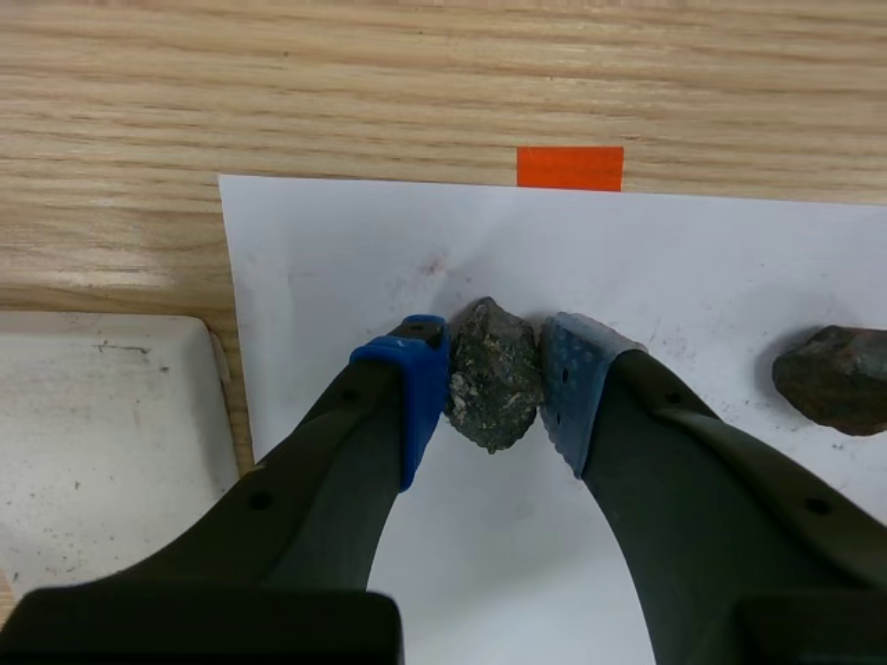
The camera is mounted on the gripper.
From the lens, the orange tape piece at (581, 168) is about 103 mm away.
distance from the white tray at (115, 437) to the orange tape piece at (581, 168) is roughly 111 mm
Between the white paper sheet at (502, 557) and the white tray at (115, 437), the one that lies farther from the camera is the white paper sheet.
